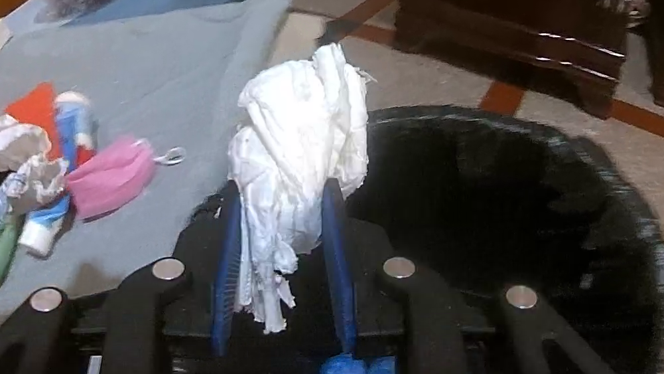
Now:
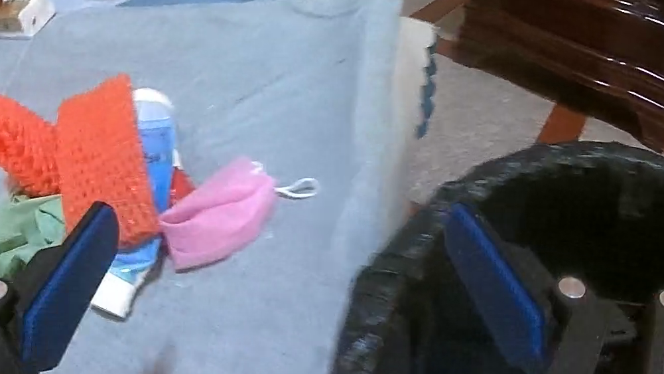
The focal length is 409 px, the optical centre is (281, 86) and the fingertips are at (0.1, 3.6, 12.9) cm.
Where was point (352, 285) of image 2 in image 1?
[189, 220]
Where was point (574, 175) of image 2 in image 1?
[403, 136]
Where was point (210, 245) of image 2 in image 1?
[101, 198]
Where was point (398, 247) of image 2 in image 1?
[223, 191]
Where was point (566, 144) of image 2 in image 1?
[405, 109]
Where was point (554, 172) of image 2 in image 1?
[385, 134]
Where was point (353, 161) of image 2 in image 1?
[211, 134]
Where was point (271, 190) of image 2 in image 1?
[149, 158]
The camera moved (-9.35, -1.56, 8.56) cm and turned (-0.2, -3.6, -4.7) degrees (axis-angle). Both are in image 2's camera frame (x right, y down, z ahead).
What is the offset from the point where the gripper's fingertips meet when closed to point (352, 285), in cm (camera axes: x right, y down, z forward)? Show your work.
In image 1: (189, 220)
Lens distortion: too large to triangulate
Depth ≈ 19.9 cm
Right of the camera ≈ 3.8 cm
Down from the camera ≈ 10.7 cm
Offset = (right, down, depth) - fingertips = (3.8, 10.7, 19.9) - (0.1, 3.6, 12.9) = (3.7, 7.1, 7.0) cm
If I closed now, would that point be between the fingertips? no
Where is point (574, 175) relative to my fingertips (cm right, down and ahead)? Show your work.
In image 1: (403, 136)
Lens distortion: too large to triangulate
Depth ≈ 23.1 cm
Right of the camera ≈ 20.8 cm
Down from the camera ≈ 6.3 cm
Offset = (right, down, depth) - fingertips = (20.8, 6.3, 23.1) - (0.1, 3.6, 12.9) = (20.7, 2.7, 10.2) cm
If I closed now, would that point be between the fingertips? no
